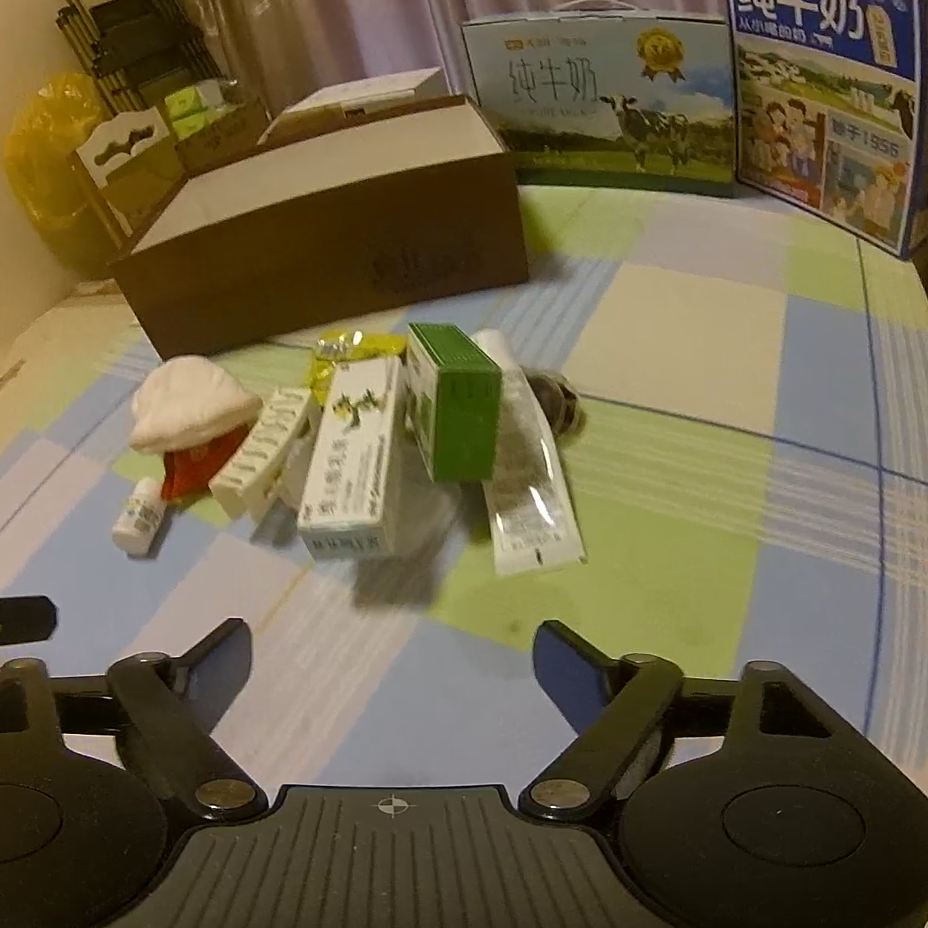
[INFO] the white box seen at (348,510) - width: 42 millimetres
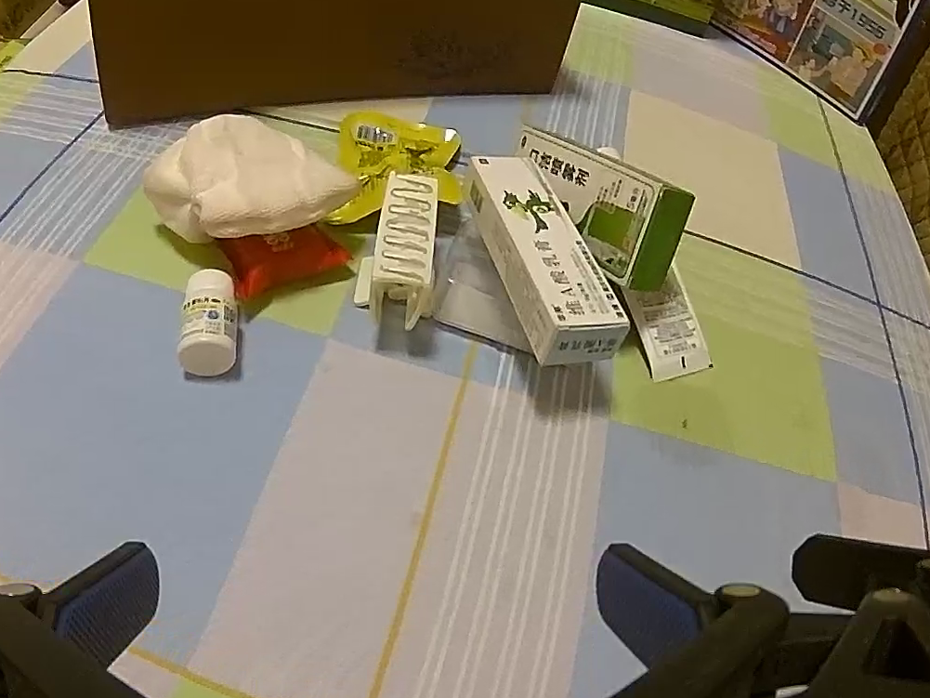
[INFO] the white pill bottle - width: 26 millimetres
